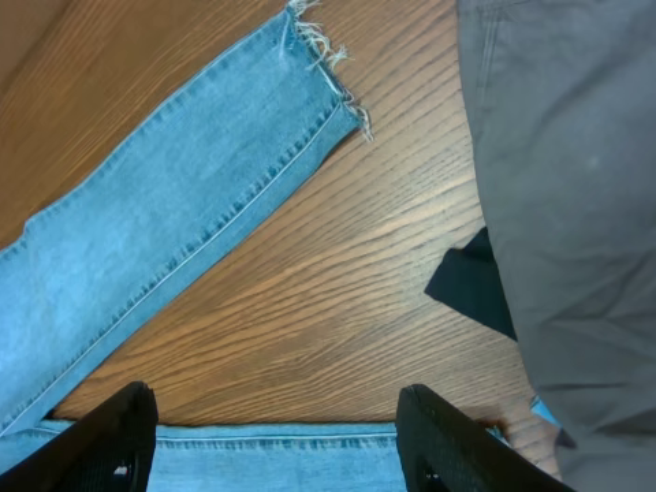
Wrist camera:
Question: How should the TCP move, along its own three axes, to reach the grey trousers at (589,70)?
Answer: Right by 19.2 cm, up by 5.6 cm, forward by 21.9 cm

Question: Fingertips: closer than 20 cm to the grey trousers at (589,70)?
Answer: No

